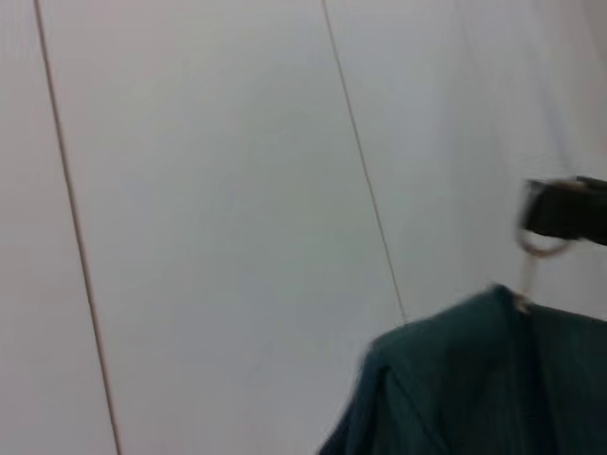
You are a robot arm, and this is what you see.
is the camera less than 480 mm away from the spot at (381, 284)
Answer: No
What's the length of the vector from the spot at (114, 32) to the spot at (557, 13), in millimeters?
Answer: Approx. 1134 mm
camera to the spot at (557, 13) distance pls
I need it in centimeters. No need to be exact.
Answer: Approx. 131 cm
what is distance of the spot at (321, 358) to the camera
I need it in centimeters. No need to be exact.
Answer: Approx. 58 cm
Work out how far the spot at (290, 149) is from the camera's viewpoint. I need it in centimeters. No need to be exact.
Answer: Approx. 63 cm
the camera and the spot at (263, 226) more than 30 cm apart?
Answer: Yes
